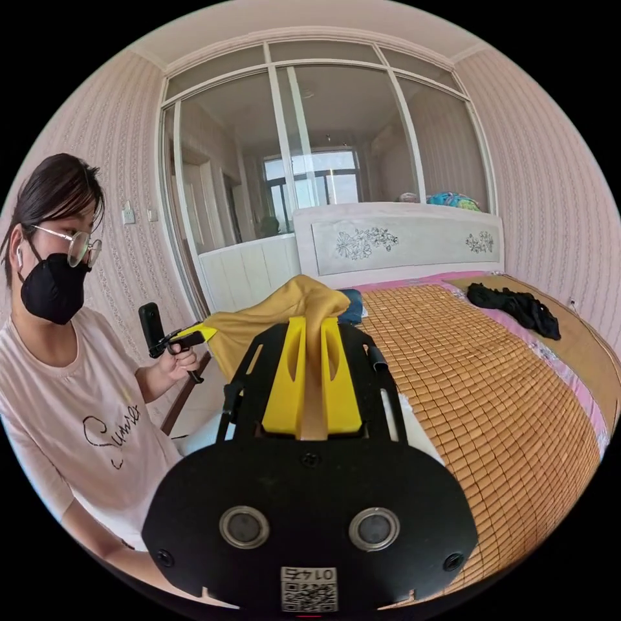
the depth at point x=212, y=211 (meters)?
1.212 meters.
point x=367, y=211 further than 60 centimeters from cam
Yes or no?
Yes
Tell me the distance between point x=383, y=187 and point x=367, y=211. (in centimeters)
Around 38.2 centimeters, point to point.
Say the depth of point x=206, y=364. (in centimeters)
Its depth is about 148.6 centimeters.
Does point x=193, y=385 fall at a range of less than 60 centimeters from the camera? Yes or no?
No
